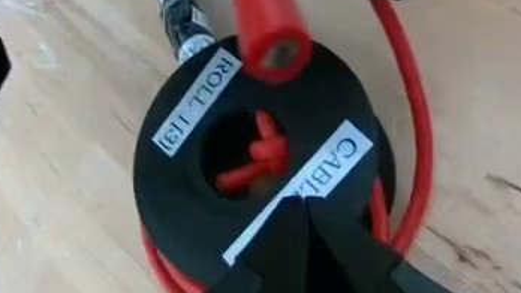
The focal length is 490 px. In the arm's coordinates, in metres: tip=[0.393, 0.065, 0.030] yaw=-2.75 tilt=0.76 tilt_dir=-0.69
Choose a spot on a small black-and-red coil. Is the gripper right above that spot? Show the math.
Small black-and-red coil: pixel (237, 150)
Where the gripper would land: (353, 229)
Error right in the picture ≈ -0.025 m
Error up in the picture ≈ 0.020 m
Picture right, in the arm's axes = (cos(yaw), sin(yaw)) = (cos(-2.75), sin(-2.75)) = (-0.924, -0.382)
Picture up, in the arm's axes = (-sin(yaw), cos(yaw)) = (0.382, -0.924)
Move = error right * picture right + error up * picture up = -0.025 * (-0.924, -0.382) + 0.020 * (0.382, -0.924) = (0.031, -0.009) m
Target = tip + move = (0.393, 0.065) + (0.031, -0.009) = (0.424, 0.056) m
Distance to move = sqrt(0.031^2 + (-0.009)^2) = 0.032 m
Lined up (within 0.02 m)? 0.032 >= 0.02, so no
